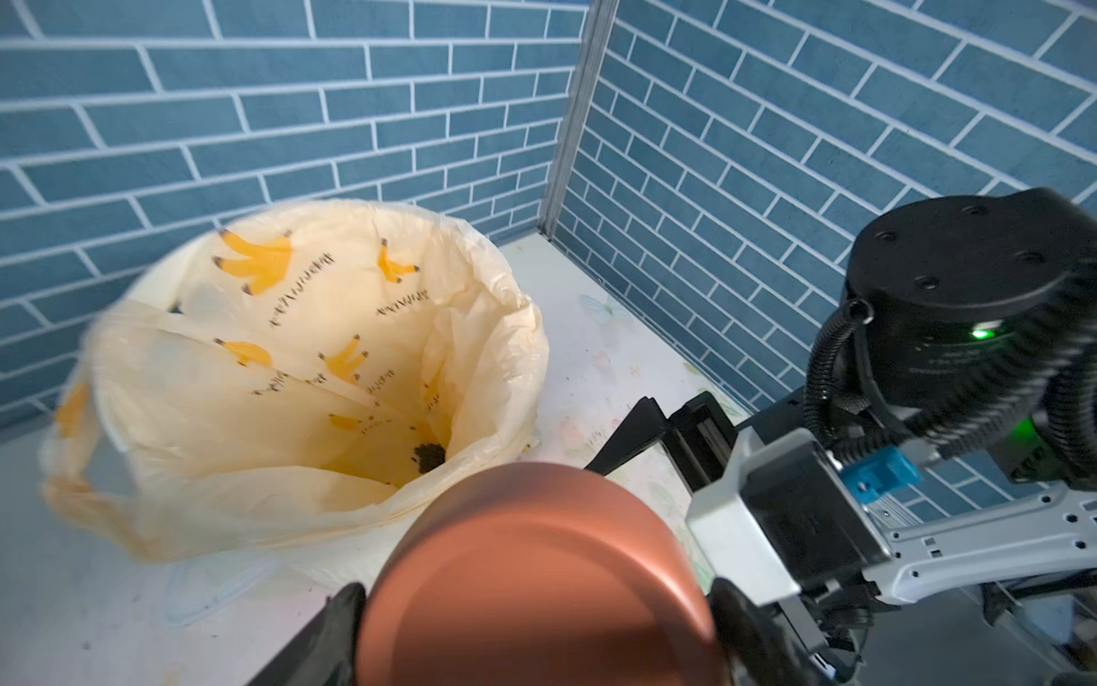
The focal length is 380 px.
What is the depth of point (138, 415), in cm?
22.3
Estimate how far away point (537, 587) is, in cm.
7.7
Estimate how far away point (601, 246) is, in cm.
89.6
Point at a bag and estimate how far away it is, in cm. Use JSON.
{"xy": [329, 344], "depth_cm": 40.1}
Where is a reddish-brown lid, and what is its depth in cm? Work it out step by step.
Pixel: (535, 584)
Opposite edges: (381, 574), (692, 574)
Size in the image = 692 - 381 = 311 px
Real size ≈ 6.4 cm
Distance = focal length * real size / size in the image = 380 * 6.4 / 311 = 7.8 cm
